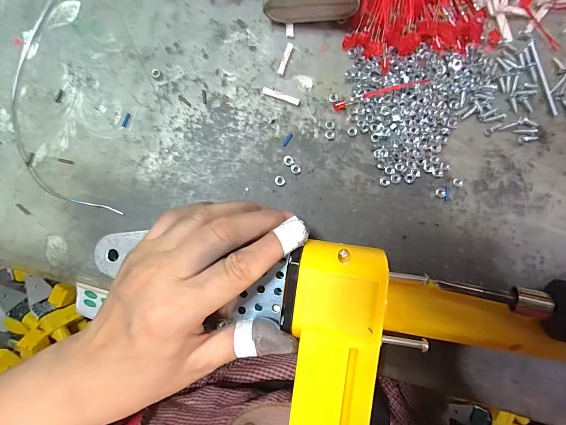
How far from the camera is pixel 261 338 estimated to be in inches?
6.29

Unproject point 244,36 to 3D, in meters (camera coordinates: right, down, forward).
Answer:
(-0.028, -0.129, 0.214)

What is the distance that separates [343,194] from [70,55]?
0.732ft

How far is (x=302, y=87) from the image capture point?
21.2cm

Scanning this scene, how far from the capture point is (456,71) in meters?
0.207

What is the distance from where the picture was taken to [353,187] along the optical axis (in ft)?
0.691

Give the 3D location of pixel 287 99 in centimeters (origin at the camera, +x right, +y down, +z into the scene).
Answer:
(0.4, -8.2, 21.1)

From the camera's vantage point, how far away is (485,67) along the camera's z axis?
21.0 centimetres

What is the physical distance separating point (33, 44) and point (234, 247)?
21.9cm

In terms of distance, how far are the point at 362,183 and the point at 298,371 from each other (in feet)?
0.422

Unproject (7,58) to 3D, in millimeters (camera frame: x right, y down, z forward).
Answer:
(-200, -112, 213)

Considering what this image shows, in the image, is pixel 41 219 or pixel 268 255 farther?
pixel 41 219

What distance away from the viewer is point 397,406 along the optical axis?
35.6 cm

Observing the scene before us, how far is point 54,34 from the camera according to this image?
213mm

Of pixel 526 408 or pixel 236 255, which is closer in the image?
pixel 236 255

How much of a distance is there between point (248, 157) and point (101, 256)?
120 millimetres

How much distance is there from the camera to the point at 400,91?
0.204 m

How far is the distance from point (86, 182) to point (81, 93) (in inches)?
2.55

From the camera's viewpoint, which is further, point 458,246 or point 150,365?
point 458,246

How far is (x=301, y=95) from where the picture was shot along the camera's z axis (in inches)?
8.35

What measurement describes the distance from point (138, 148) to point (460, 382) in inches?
11.08
